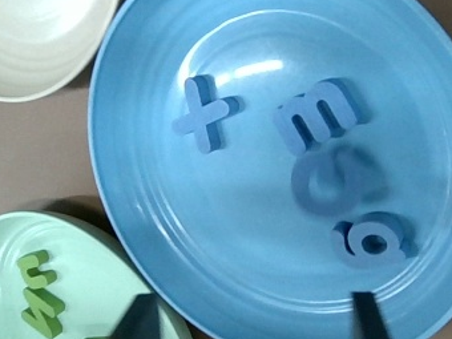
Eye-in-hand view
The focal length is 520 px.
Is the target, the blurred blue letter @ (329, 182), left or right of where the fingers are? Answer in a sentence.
The lateral correction needed for the blurred blue letter @ (329, 182) is to the right.

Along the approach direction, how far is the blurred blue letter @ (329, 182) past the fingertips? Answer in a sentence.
Measured along the approach axis, the fingertips are short of the blurred blue letter @ (329, 182) by 0.071 m.

